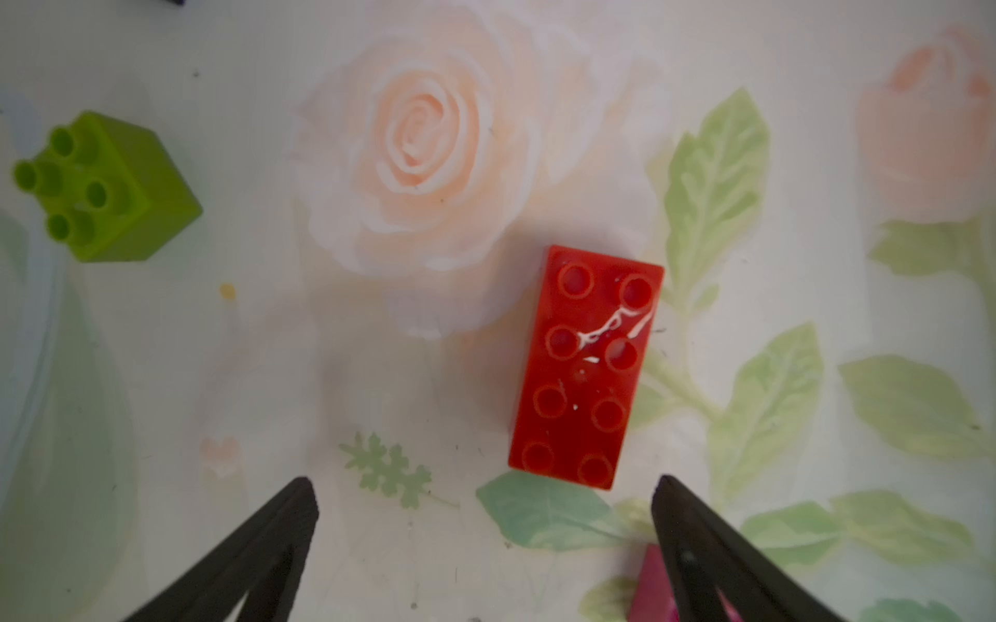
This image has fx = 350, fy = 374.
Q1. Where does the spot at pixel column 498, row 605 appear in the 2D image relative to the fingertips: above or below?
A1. below

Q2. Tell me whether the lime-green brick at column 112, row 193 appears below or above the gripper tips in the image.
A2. above

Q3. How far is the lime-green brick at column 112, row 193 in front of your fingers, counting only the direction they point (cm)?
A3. 4.9

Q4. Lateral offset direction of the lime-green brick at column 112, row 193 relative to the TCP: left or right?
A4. left

